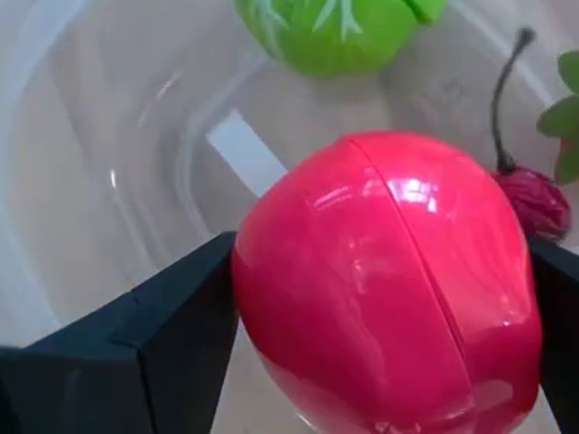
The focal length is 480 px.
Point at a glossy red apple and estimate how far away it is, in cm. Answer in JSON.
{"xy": [386, 280], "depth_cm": 7.1}
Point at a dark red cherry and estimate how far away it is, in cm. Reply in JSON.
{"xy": [534, 200], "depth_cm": 11.9}
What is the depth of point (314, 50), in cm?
9.8
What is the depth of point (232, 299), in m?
0.093
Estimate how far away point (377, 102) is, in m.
0.137
